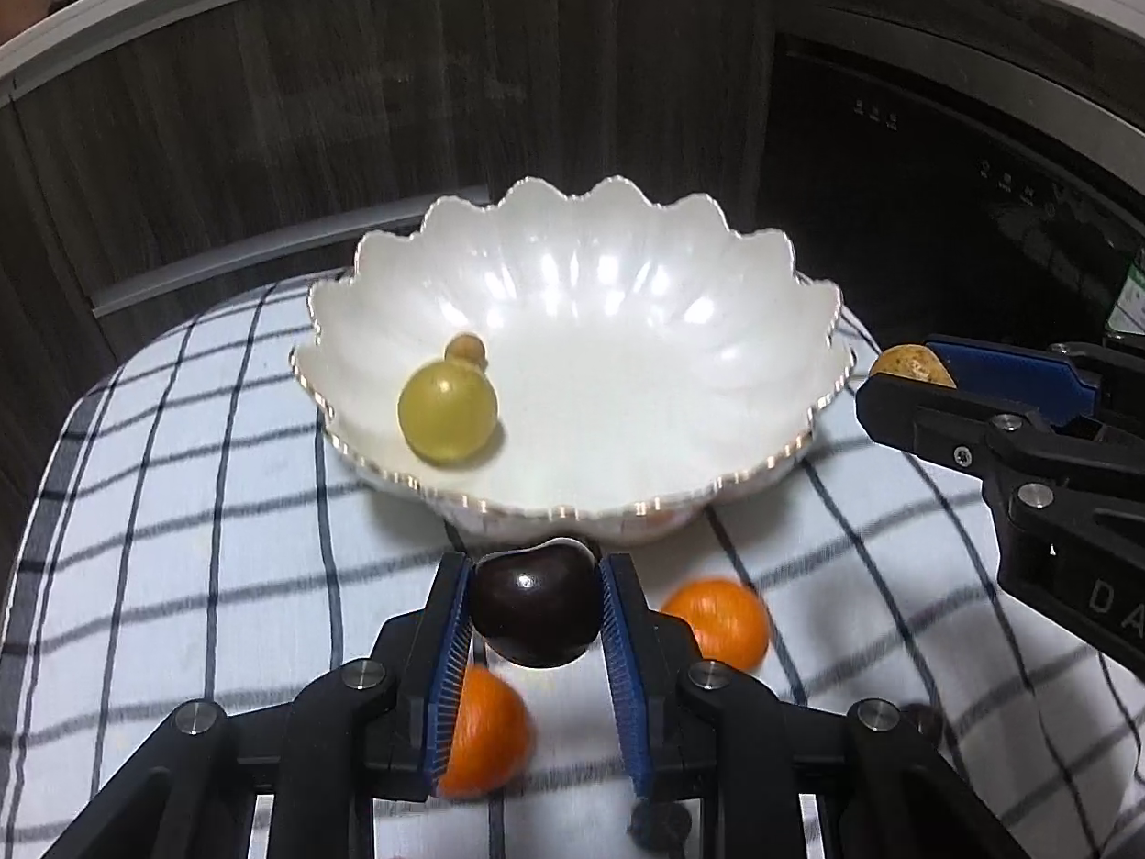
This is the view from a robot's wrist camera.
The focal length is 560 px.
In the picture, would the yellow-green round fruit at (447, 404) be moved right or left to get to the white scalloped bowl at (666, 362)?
Right
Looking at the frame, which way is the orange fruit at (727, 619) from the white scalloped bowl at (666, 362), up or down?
Down
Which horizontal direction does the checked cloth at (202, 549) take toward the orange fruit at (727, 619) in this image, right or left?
Right
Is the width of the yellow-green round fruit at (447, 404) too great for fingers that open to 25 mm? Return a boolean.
True
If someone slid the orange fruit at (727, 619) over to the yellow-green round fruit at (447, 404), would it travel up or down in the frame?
Up
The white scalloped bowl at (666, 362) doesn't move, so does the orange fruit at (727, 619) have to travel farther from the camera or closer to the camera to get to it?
Farther
